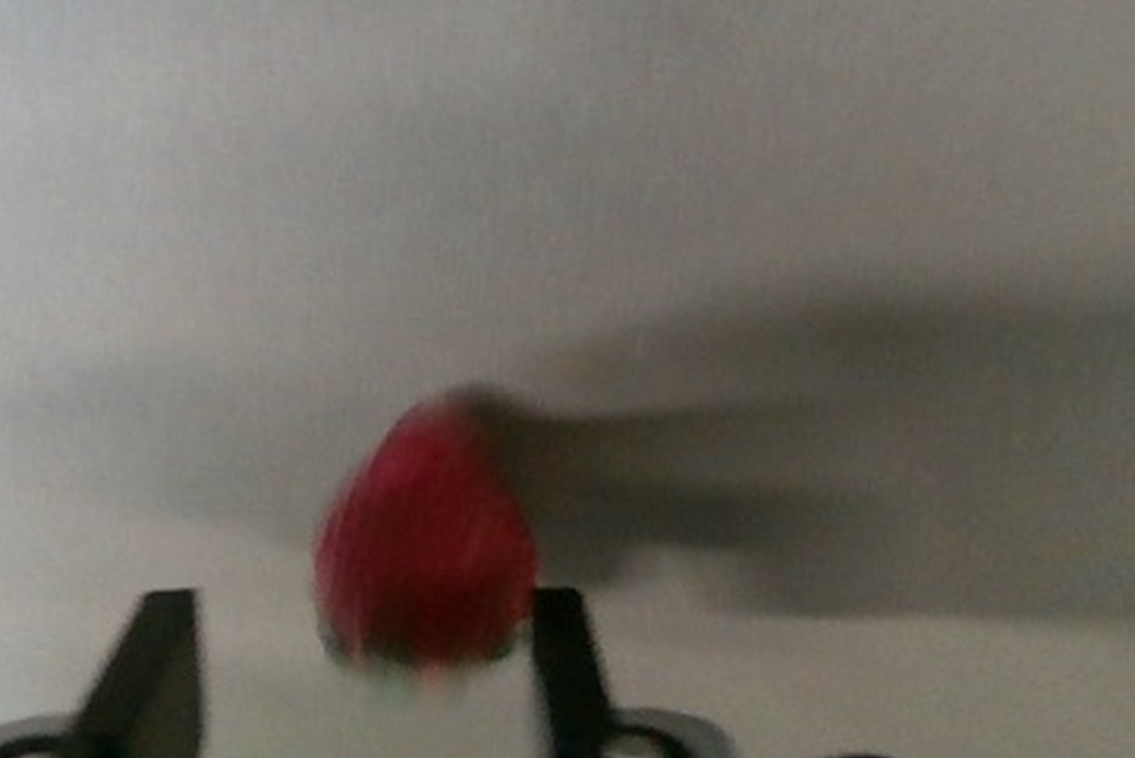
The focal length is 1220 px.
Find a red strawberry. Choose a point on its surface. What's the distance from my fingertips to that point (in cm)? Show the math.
Where the fingertips would meet: at (361, 652), depth ≈ 16.4 cm
Red strawberry: at (422, 548), depth ≈ 15.6 cm
Ahead = object depth - fingertip depth = 15.6 - 16.4 = -0.8 cm
Right of the fingertips ≈ 0.8 cm
Down from the fingertips ≈ -1.6 cm
Straight-line distance = √(ahead² + right² + down²) = √((-0.8)² + 0.8² + (-1.6)²) = 2.0 cm
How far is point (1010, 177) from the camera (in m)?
0.135
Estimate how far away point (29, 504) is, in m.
0.236
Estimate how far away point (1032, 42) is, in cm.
12.9
